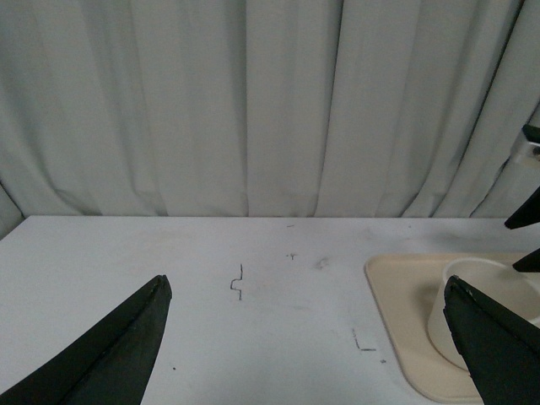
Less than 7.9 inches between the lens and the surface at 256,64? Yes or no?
no
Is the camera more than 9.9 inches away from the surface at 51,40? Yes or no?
yes
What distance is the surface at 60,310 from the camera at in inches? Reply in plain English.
Maybe 16.4 inches.
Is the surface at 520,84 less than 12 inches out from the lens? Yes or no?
no
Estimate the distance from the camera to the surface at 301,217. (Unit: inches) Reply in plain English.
24.0 inches from the camera.
